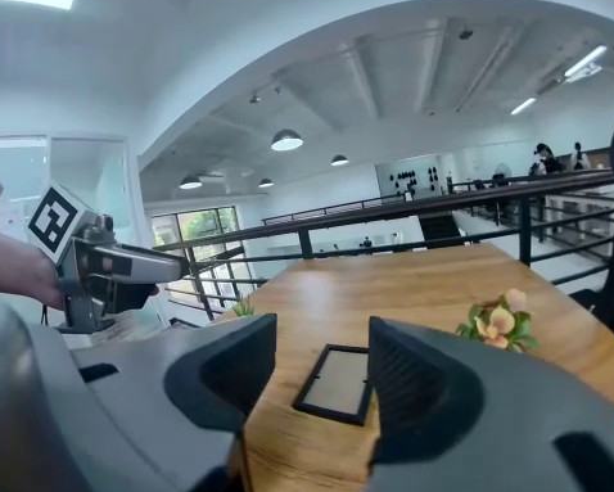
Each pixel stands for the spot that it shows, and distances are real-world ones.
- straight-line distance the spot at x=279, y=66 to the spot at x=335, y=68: 2.5 metres
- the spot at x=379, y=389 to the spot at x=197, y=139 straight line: 4.9 metres
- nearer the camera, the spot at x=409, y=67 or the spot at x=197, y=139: the spot at x=409, y=67
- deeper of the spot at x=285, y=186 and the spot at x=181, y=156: the spot at x=285, y=186
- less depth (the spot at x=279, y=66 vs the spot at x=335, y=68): the spot at x=279, y=66
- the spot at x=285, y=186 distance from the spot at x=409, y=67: 5.0 metres
